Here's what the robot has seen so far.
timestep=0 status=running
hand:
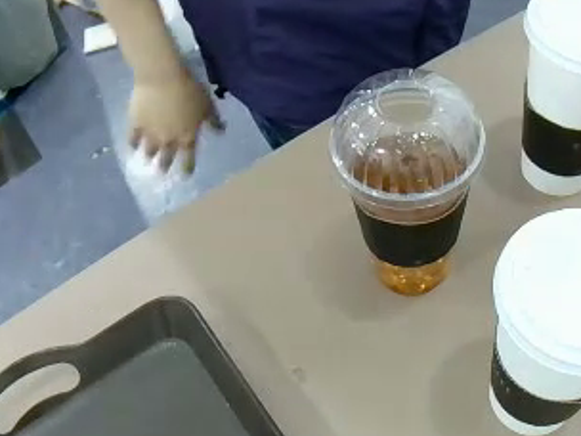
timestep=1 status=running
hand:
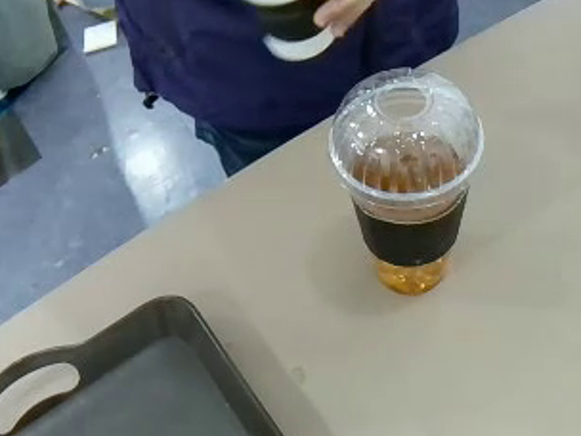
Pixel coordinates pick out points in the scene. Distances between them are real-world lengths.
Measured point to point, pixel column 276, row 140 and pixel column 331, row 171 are 23.2 centimeters apart.
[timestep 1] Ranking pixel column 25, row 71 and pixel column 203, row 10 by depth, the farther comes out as pixel column 25, row 71.
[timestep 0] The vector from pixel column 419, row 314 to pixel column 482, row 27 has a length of 171.2 centimeters.
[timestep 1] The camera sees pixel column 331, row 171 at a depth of 58.9 centimeters.
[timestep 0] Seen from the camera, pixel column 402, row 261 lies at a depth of 46.2 centimeters.
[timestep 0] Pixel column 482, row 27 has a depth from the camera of 200.7 centimeters.
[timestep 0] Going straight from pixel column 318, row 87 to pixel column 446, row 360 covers 34.8 centimeters.
